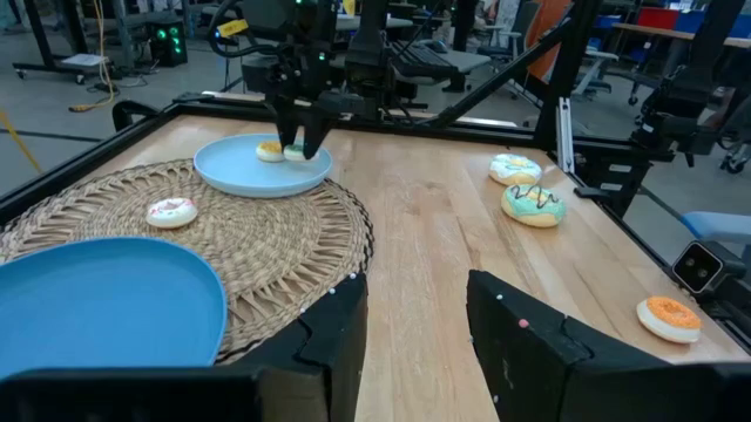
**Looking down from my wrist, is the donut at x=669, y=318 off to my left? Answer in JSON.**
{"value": false}

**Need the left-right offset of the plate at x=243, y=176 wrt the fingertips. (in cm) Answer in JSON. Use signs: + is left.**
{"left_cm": 19.2}

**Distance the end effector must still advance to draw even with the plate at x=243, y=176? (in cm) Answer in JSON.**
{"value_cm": 39.6}

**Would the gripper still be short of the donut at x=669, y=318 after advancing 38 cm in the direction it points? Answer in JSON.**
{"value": false}

